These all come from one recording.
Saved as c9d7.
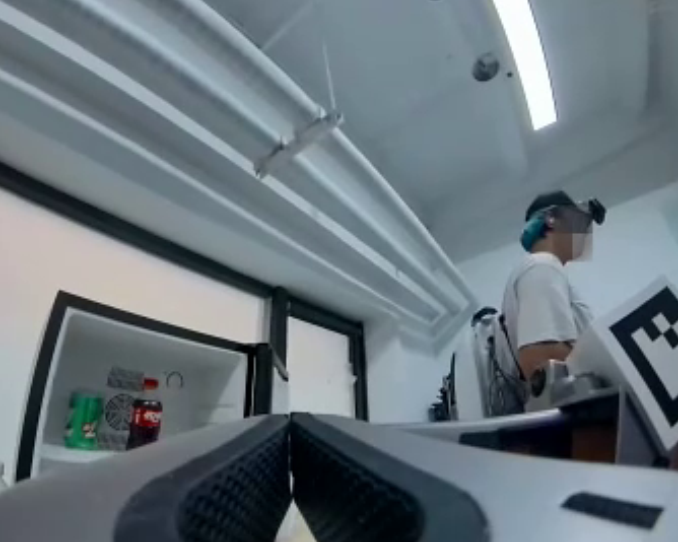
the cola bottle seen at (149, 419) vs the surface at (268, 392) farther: The surface at (268, 392)
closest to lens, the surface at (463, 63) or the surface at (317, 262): The surface at (317, 262)
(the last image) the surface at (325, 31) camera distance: 1.7 metres
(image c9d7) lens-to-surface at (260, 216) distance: 1.4 metres
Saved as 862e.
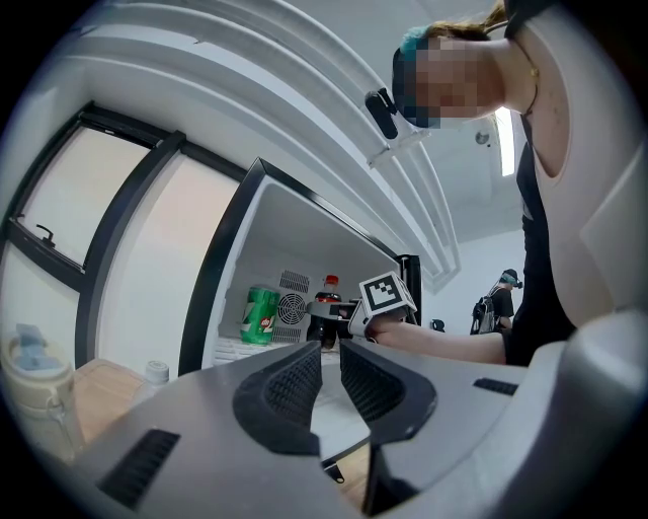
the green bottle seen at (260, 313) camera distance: 0.3 metres
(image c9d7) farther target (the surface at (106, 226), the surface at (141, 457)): The surface at (106, 226)
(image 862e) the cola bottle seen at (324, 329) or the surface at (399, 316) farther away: The cola bottle seen at (324, 329)
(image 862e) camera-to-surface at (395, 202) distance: 1.2 metres
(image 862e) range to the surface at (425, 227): 1.4 metres
